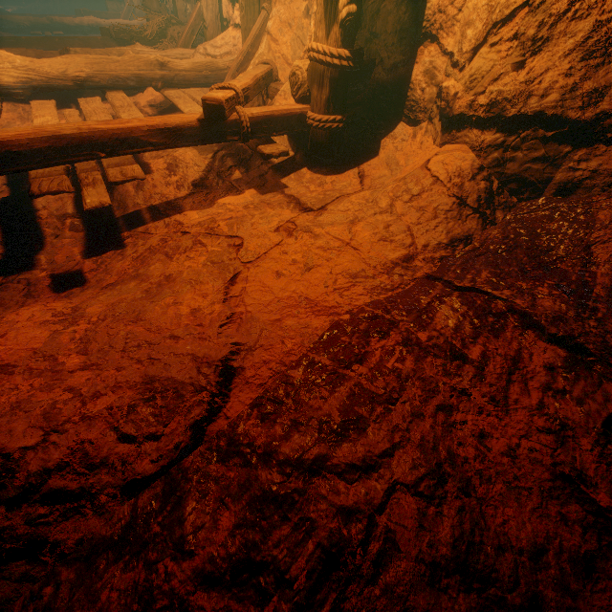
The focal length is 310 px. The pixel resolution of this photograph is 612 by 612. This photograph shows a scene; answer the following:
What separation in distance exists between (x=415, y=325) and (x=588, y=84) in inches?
72.0

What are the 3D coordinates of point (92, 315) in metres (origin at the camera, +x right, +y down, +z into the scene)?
(-1.28, 0.05, 1.83)

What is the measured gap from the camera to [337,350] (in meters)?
1.49

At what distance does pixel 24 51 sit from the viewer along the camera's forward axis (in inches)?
167

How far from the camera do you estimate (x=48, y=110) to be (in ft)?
11.1

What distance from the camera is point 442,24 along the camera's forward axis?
246 centimetres

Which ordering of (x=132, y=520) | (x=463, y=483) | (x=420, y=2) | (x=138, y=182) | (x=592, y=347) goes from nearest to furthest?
(x=132, y=520), (x=463, y=483), (x=592, y=347), (x=420, y=2), (x=138, y=182)

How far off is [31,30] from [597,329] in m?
13.0

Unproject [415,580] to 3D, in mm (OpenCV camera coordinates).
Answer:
(326, 819, 912)

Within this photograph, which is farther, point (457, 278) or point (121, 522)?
point (457, 278)

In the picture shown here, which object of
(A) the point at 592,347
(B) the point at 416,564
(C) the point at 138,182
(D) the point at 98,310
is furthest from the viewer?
(C) the point at 138,182

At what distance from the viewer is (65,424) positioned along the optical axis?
115 cm

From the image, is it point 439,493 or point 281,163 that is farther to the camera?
point 281,163

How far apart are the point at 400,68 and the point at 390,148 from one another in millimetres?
699

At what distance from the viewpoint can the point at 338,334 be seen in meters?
1.61

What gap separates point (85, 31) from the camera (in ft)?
27.9

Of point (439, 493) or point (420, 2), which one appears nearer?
point (439, 493)

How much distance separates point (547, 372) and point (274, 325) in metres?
1.31

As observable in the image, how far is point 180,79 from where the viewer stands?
4.36 metres

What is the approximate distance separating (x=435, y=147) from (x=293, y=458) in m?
2.67

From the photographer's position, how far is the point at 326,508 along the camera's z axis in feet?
3.19

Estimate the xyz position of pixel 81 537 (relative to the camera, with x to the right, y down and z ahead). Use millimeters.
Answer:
(-751, 776, 1024)

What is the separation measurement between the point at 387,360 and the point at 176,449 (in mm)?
961
